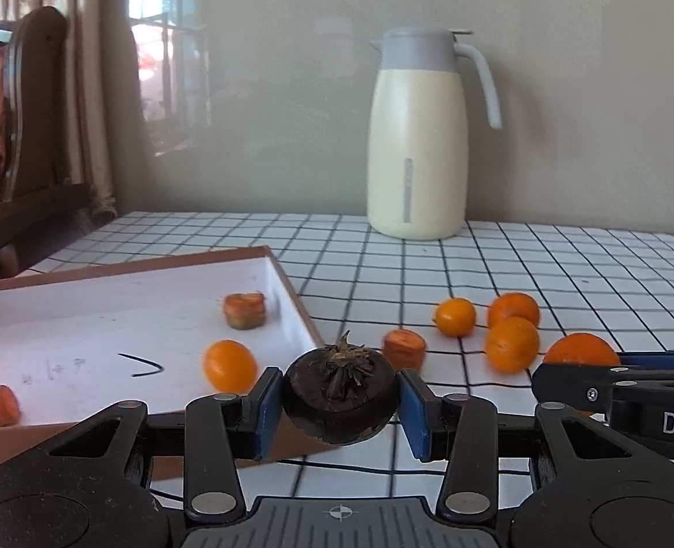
Of the spot at (563,535) and the dark mangosteen at pixel (340,398), the one in front from the camera's view is the spot at (563,535).
Of the spot at (484,394) and the spot at (302,83), the one in front from the camera's view is the spot at (484,394).
Of the spot at (671,62) and the spot at (72,110), the one in front from the camera's view is the spot at (671,62).
As the crow flies, the spot at (484,394) to the dark mangosteen at pixel (340,398) is 16.8 centimetres.
